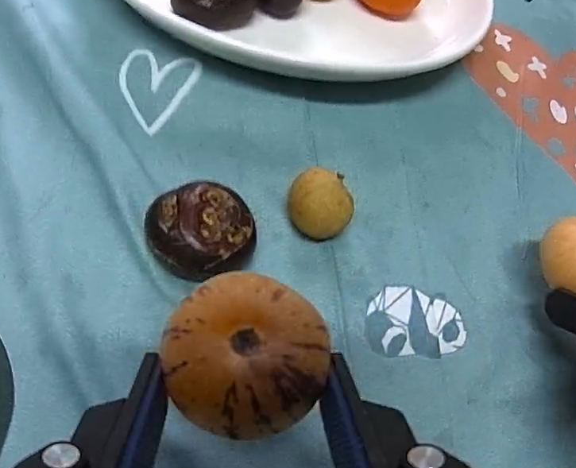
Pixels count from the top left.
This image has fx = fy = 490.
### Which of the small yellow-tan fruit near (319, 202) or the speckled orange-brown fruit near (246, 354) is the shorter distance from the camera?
The speckled orange-brown fruit is closer.

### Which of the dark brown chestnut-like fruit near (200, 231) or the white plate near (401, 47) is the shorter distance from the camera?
The dark brown chestnut-like fruit is closer.

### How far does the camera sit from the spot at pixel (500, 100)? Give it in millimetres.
Depth: 270 millimetres.

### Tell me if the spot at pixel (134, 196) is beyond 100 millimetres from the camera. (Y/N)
Y.

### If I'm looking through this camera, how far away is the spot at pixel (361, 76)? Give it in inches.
Looks like 8.8 inches.

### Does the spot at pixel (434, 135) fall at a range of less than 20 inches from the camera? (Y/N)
Y.

